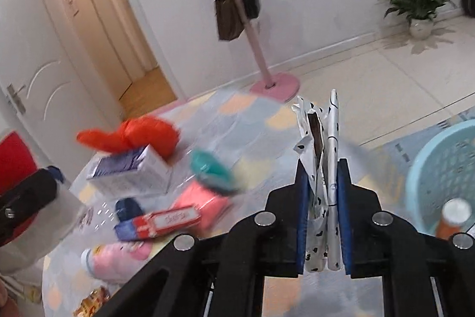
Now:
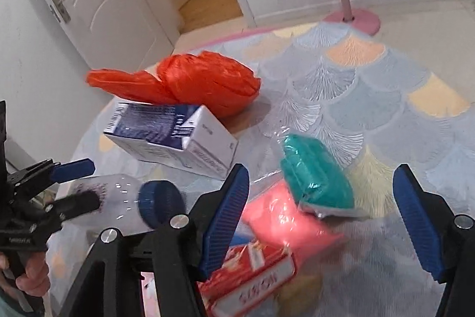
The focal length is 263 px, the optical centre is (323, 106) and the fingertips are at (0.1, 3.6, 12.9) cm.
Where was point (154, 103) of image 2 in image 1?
[119, 151]
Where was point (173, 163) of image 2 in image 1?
[134, 192]
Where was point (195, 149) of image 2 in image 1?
[146, 169]
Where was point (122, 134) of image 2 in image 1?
[100, 175]
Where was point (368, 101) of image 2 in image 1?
[244, 130]
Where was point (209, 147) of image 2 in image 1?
[154, 169]
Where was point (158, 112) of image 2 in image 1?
[122, 157]
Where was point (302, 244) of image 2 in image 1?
[204, 205]
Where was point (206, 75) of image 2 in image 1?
[147, 128]
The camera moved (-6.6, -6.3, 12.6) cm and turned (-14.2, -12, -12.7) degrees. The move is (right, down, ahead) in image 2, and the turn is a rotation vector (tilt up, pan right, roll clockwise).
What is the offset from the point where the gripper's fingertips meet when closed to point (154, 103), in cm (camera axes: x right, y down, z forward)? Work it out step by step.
Same point in image 1: (119, 151)
Lens distortion: significant, but it mostly cancels in the depth
With the camera's turn undone = (119, 151) rotated by (14.2, 12, 12.7) degrees = (197, 49)
Disparity in y = 49 - 103 = -54 px
Pixels from centre = 49 - 106 = -57 px
Depth = (focal length · move down - pixels from centre · move ahead) / disparity = (263 · (-6.3) - (-57) · 12.6) / (-54) = (-1656.9 - (-718.2)) / (-54) = -938.7 / (-54) = 17.4 cm
Right of the camera ≈ -13.2 cm
Down from the camera ≈ -0.2 cm
Offset = (right, down, depth) - fingertips = (-13.2, -0.2, 17.4) - (0.1, 3.6, 12.9) = (-13.3, -3.8, 4.5) cm
Is that point where the fingertips would close? no
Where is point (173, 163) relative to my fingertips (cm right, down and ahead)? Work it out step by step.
Same point in image 1: (134, 192)
Lens distortion: too large to triangulate
Depth ≈ 20.1 cm
Right of the camera ≈ -13.3 cm
Down from the camera ≈ 5.1 cm
Offset = (right, down, depth) - fingertips = (-13.3, 5.1, 20.1) - (0.1, 3.6, 12.9) = (-13.4, 1.5, 7.2) cm
Is that point where the fingertips would close? no
